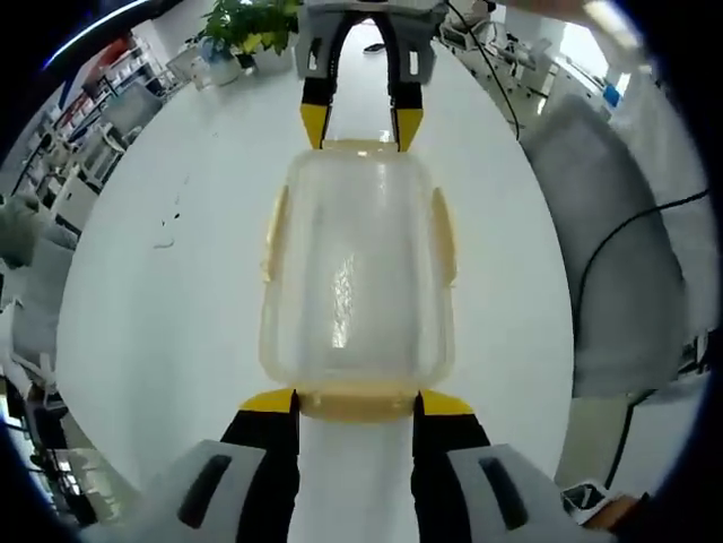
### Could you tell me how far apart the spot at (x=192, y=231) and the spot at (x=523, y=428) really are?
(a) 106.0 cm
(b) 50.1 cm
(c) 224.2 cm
b

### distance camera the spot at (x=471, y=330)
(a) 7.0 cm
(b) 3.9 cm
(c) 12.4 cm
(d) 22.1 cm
d

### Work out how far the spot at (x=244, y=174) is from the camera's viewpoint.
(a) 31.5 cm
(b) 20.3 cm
a

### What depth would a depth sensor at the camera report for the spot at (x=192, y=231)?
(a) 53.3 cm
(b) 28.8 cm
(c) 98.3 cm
b

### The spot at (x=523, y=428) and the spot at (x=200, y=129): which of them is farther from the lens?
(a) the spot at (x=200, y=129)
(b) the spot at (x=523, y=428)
a

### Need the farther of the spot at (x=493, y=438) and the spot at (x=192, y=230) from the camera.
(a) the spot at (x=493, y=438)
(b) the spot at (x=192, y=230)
b

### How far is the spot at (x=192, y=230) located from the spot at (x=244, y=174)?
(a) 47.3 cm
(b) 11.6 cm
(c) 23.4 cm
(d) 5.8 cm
b

